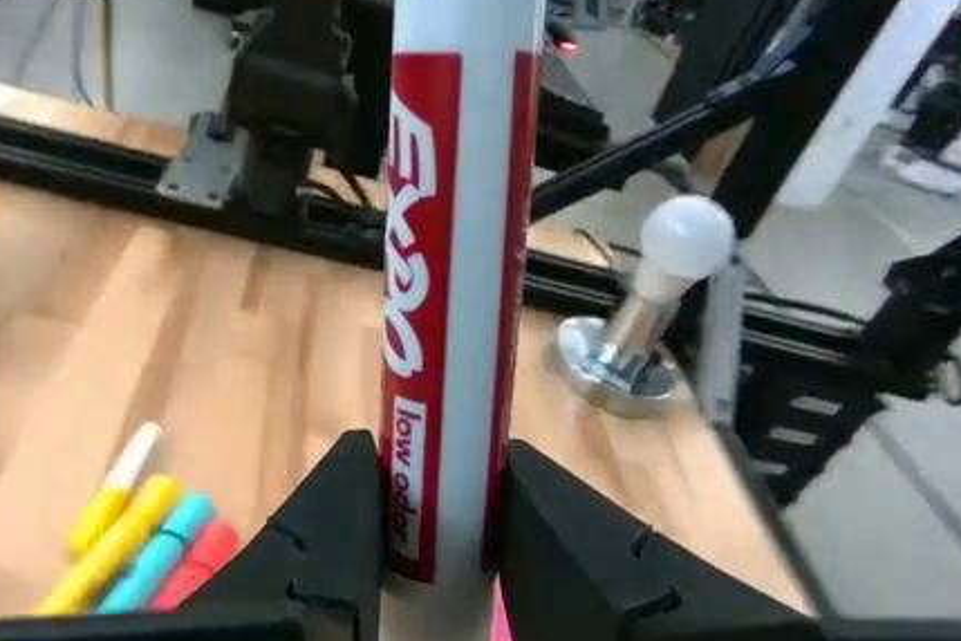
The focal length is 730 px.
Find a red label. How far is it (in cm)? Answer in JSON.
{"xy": [422, 155], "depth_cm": 8.0}
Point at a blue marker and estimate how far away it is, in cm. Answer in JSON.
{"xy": [191, 514], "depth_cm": 33.4}
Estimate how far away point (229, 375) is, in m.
0.441
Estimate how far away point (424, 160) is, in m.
0.080
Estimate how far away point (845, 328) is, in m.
0.709
